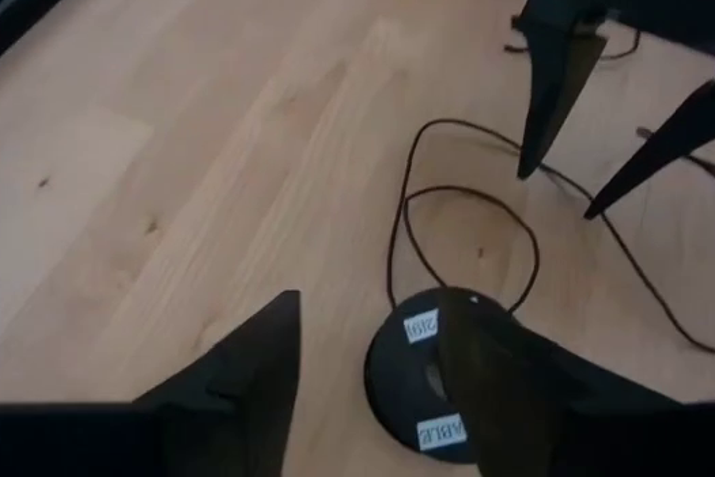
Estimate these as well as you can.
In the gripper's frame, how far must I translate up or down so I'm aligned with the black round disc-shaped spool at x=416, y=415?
down 6.9 centimetres
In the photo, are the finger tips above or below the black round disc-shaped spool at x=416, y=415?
above
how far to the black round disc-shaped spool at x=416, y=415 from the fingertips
approximately 8.3 centimetres
